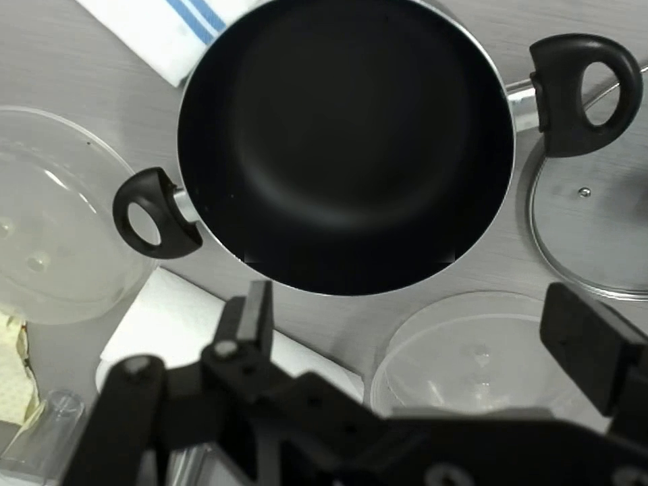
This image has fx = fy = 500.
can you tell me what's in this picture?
a black two-handled pan sits on a grey surface among clear lids or dishes, a striped cloth and some other white items, with a dark gripper in the foreground.

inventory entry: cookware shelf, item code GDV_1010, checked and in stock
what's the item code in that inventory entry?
GDV_1010

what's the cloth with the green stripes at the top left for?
the stripes on that cloth are actually blue, and it looks like it could be a kitchen towel.

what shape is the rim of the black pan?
the rim is round.

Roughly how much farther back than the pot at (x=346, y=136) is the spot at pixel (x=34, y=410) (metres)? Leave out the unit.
0.260

